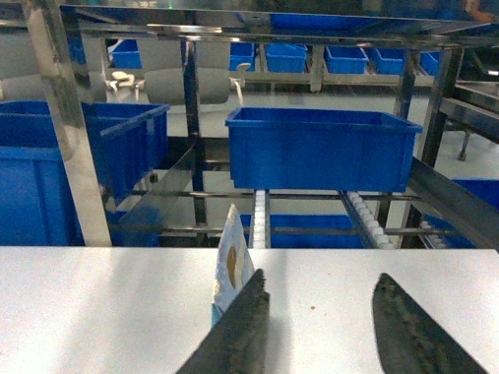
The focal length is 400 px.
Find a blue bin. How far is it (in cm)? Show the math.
Position in the image: (296, 149)
Edge pixels: (230, 147), (412, 151)
Size in the image = sqrt((412 - 230)^2 + (151 - 147)^2) = 182 px
Actual size ≈ 43.2 cm
Depth = focal length * actual size / size in the image = 400 * 43.2 / 182 = 94.9 cm
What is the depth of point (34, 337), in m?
0.43
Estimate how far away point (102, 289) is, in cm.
48.8
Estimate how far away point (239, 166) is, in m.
0.95
